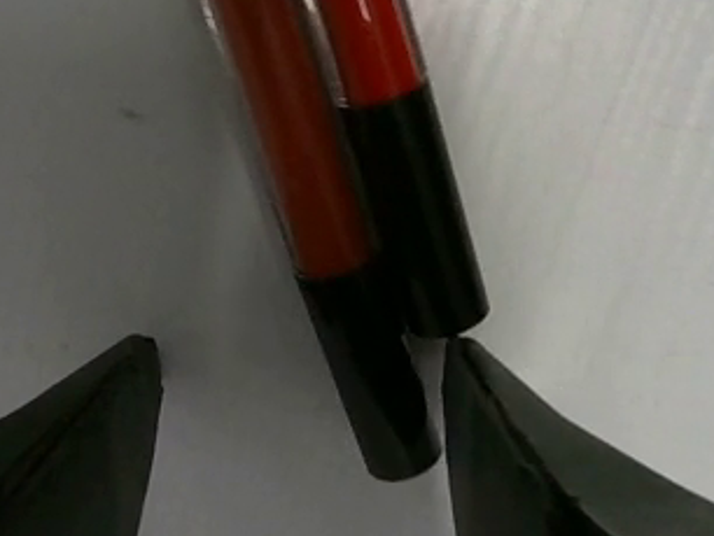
Prompt: Checking: how far is the point at x=187, y=285 from my camera right now? Reply in plain English.
Response: The point at x=187, y=285 appears at a camera distance of 14.5 cm.

Prompt: What distance separates the point at x=10, y=33 from the point at x=290, y=341? Reply in plain English.
Response: The segment joining the point at x=10, y=33 and the point at x=290, y=341 has a length of 6.4 cm.

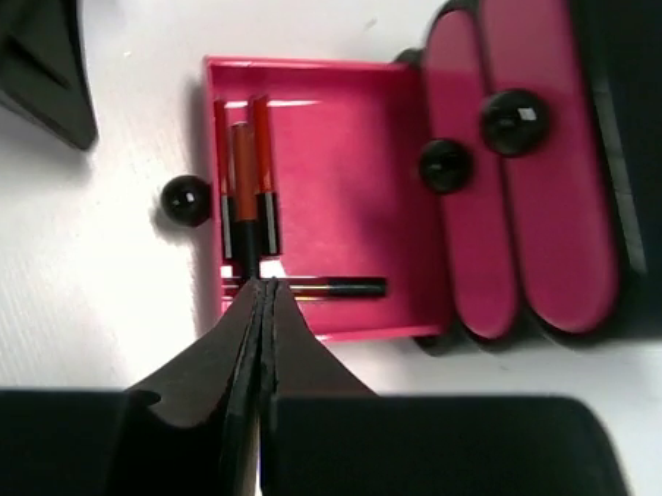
Prompt: Checking: how far is the point at x=492, y=365 from my camera right now? Reply in plain English.
Response: The point at x=492, y=365 appears at a camera distance of 40.1 cm.

Prompt: What distance separates the point at x=201, y=381 from the point at x=116, y=145? Reply in plain English.
Response: The segment joining the point at x=201, y=381 and the point at x=116, y=145 has a length of 29.2 cm.

